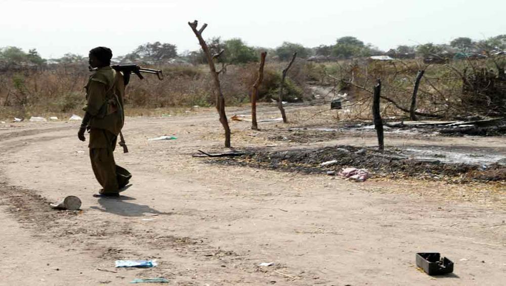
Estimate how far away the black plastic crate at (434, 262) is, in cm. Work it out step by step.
Edges: (415, 263), (454, 263)
Real size ~ 27.9 cm
Size in pixels = 454 - 415 = 39 px
Focal length ~ 670 px
Distance = focal length * real size / size in pixels = 670 * 27.9 / 39 = 479.3 cm
